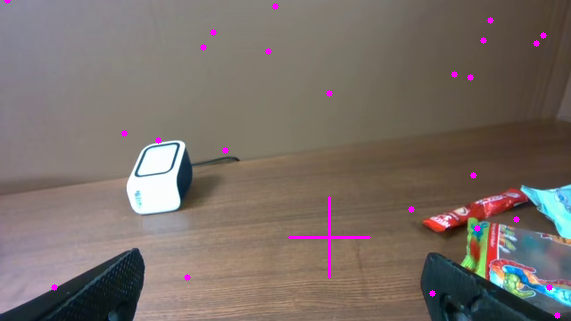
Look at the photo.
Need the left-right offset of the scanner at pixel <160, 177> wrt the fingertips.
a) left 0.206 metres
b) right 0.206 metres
a

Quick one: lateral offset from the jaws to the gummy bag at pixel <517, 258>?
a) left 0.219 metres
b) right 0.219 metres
b

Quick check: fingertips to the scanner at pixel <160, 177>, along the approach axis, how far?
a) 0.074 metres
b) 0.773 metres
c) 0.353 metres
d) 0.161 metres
c

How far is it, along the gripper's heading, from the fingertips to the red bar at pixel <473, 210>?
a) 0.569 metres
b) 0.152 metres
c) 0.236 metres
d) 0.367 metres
c

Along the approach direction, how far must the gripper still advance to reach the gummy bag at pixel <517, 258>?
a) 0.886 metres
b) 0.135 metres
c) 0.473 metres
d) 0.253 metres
b

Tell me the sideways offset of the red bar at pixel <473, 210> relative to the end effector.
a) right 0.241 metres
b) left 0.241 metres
a

